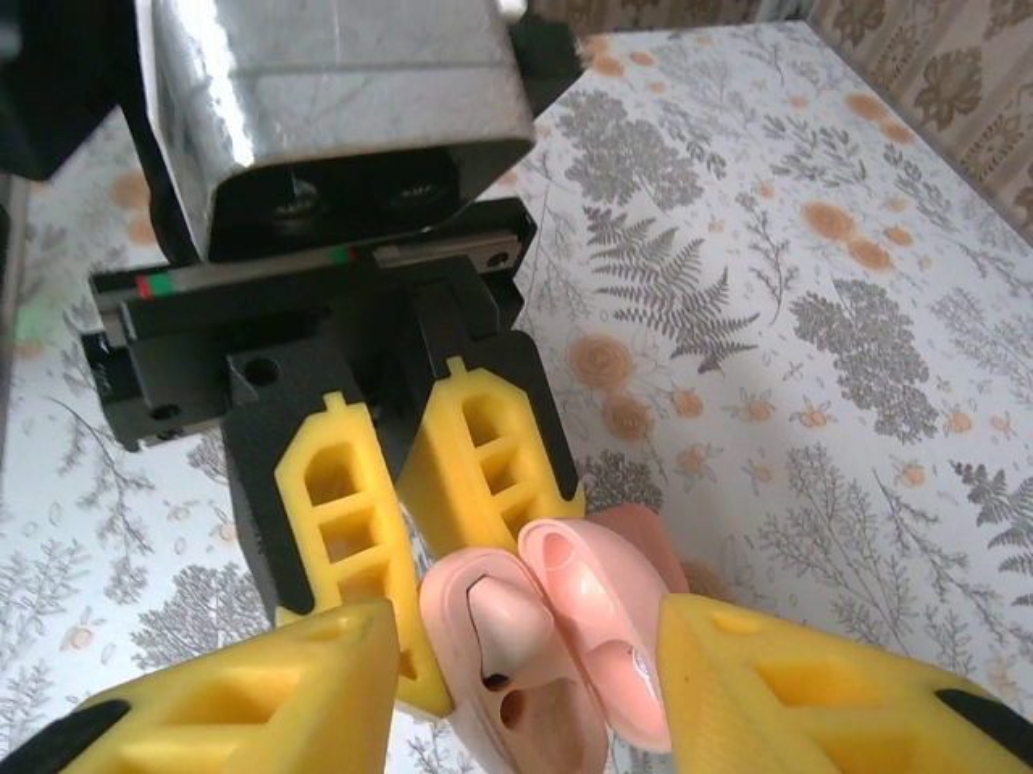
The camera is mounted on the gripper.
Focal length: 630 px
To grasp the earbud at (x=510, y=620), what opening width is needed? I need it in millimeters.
13 millimeters
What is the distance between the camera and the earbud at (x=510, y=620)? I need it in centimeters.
10.8 centimeters
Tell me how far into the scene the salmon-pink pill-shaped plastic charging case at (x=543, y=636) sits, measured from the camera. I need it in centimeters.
11.0 centimeters
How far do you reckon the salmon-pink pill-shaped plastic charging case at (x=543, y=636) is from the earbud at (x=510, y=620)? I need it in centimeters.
0.7 centimeters
